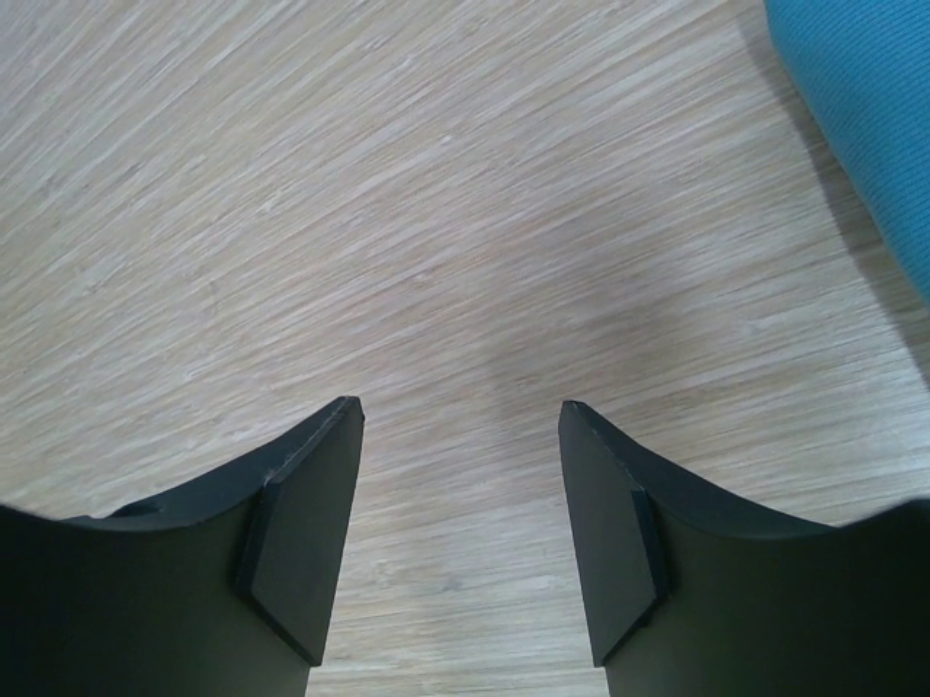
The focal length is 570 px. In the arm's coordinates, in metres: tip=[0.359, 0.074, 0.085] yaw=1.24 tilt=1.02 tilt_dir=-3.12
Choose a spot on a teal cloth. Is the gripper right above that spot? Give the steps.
Teal cloth: at (853, 54)
Spot straight below the gripper: (551, 405)
Gap right in the image ≈ 0.093 m
Gap up in the image ≈ 0.093 m
Image right, in the arm's axes = (cos(yaw), sin(yaw)) = (cos(1.24), sin(1.24)) = (0.325, 0.946)
Image up, in the arm's axes = (-sin(yaw), cos(yaw)) = (-0.946, 0.325)
Move = gap right × image right + gap up × image up = 0.093 × (0.325, 0.946) + 0.093 × (-0.946, 0.325) = (-0.058, 0.118) m
Target = tip + move = (0.359, 0.074) + (-0.058, 0.118) = (0.301, 0.192) m
Length of the move = √((-0.058)² + 0.118²) = 0.131 m
Lined up (within 0.02 m)? 0.131 ≥ 0.02, so no
